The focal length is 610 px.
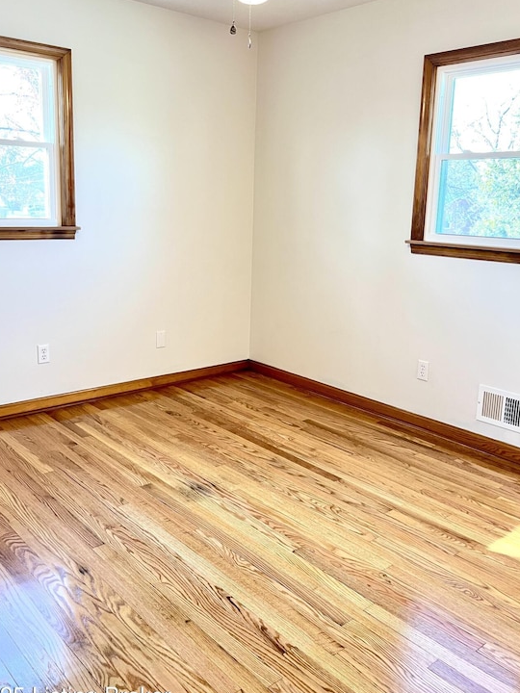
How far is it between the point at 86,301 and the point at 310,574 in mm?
2436

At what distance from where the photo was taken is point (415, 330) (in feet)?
12.4

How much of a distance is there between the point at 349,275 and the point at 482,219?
1.00 meters

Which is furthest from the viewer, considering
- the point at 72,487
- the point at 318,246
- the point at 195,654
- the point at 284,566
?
the point at 318,246

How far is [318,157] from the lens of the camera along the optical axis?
4.20 meters

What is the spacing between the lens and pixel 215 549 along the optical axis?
2.47 meters

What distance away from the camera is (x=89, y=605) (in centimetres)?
211

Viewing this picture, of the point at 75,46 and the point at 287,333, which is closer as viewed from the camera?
the point at 75,46

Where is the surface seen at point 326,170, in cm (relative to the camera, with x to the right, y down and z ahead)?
(46, -121, 416)

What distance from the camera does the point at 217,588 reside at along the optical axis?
87.5 inches

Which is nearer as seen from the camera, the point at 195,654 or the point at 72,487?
the point at 195,654

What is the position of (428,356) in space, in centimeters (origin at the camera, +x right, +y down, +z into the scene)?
(103, 6, 374)

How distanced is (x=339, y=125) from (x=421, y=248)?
1.06 meters

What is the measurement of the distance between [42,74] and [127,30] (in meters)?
0.64

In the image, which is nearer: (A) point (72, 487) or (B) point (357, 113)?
(A) point (72, 487)

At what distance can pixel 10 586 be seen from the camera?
7.23 feet

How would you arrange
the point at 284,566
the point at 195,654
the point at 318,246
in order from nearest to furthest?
the point at 195,654 → the point at 284,566 → the point at 318,246

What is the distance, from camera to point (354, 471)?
3.22 metres

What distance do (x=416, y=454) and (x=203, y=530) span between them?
4.65ft

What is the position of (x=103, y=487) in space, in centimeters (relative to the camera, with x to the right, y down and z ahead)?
(-75, 67, 295)

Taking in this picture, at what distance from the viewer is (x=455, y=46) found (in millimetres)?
3325

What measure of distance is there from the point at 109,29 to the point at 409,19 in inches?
72.9

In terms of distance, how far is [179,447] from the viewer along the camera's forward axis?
3459mm
